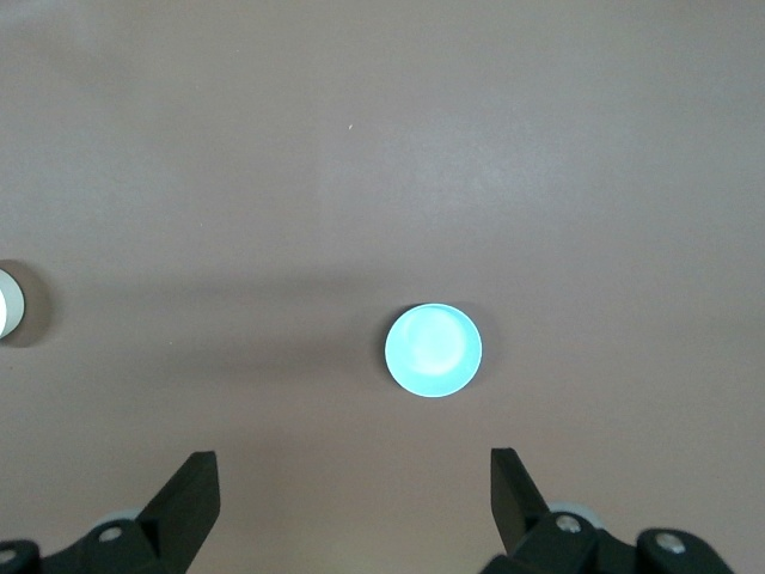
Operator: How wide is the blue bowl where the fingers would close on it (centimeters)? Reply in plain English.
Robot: From the image, the width of the blue bowl is estimated at 12 centimeters.
